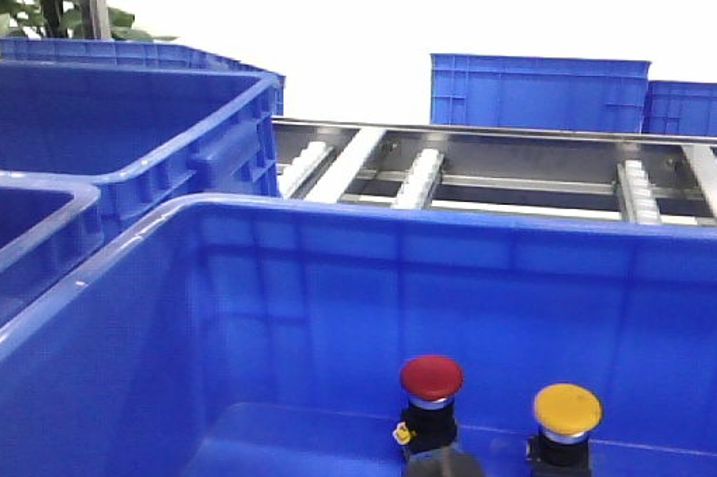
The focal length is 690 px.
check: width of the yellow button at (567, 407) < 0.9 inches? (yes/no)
No.
